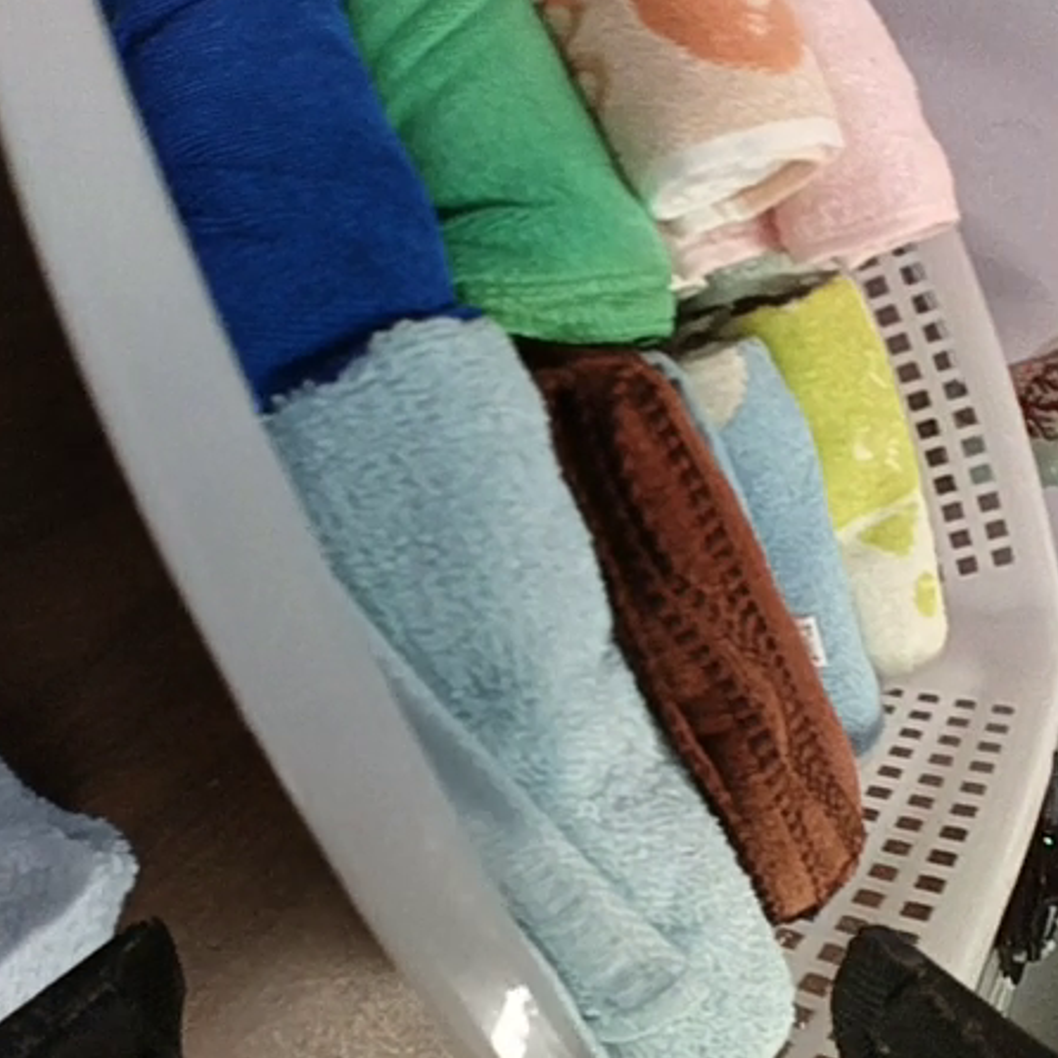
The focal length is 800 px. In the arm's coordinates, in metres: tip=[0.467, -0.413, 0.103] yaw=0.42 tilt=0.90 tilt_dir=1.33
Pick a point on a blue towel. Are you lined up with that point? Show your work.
Blue towel: at (300, 195)
Going straight down, the gripper lands at: (260, 886)
Offset right in the picture ≈ -0.029 m, after correcting for the viewing angle (in raw pixels, the point is right of the landing spot)
Offset up in the picture ≈ 0.119 m
Picture right, in the arm's axes = (cos(yaw), sin(yaw)) = (cos(0.42), sin(0.42)) = (0.913, 0.408)
Picture up, in the arm's axes = (-sin(yaw), cos(yaw)) = (-0.408, 0.913)
Move = offset right * picture right + offset up * picture up = -0.029 * (0.913, 0.408) + 0.119 * (-0.408, 0.913) = (-0.075, 0.097) m
New position = tip + move = (0.467, -0.413) + (-0.075, 0.097) = (0.392, -0.316) m
Distance to move = sqrt((-0.075)^2 + 0.097^2) = 0.123 m
Lined up (within 0.02 m)? 0.123 >= 0.02, so no
